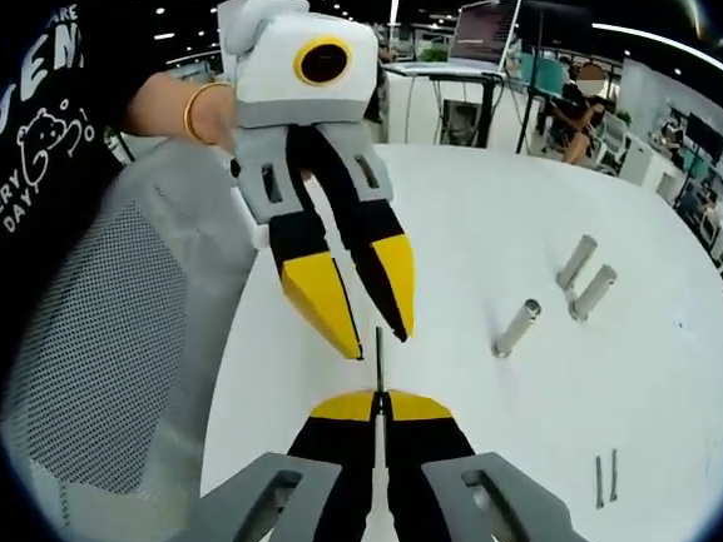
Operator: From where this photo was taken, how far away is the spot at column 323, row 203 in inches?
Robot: approximately 13.7 in
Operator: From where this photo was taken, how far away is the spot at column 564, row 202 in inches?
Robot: approximately 13.7 in
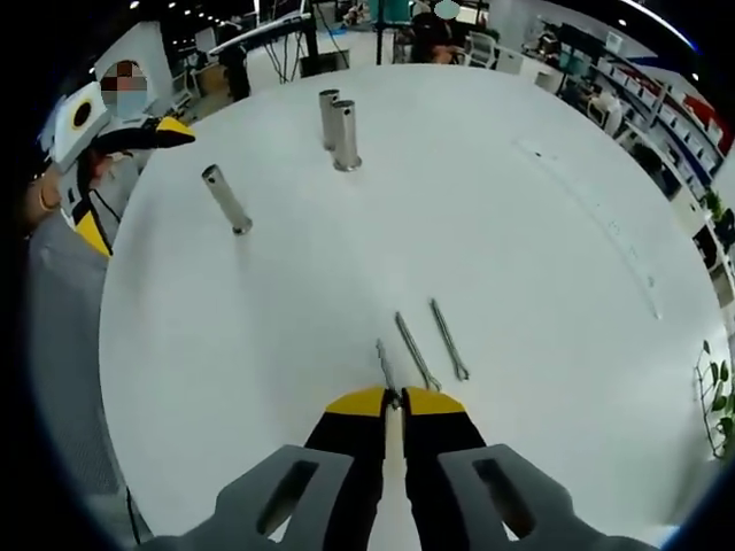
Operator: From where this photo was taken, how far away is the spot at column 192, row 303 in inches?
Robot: approximately 5.5 in
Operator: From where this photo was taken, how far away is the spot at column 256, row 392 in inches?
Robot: approximately 4.6 in
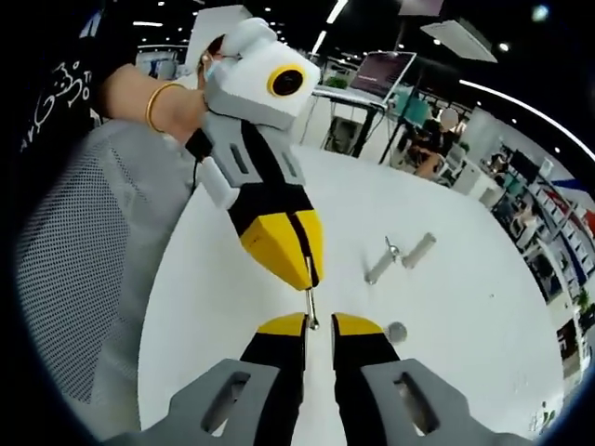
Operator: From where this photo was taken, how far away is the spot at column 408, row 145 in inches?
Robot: approximately 80.1 in
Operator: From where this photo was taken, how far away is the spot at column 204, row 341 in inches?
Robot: approximately 5.6 in
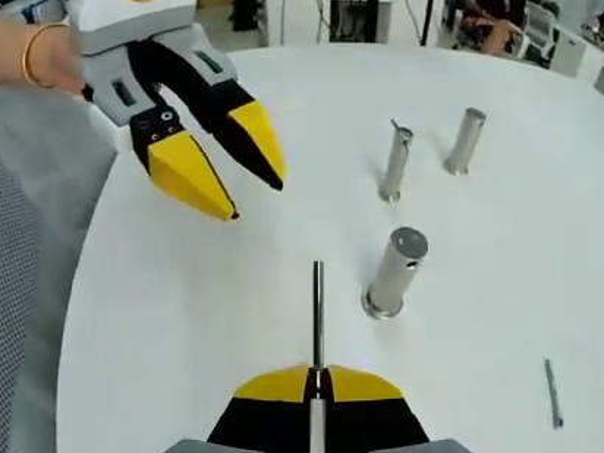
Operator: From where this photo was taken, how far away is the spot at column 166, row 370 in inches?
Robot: approximately 6.3 in
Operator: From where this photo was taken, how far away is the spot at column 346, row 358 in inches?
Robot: approximately 6.5 in
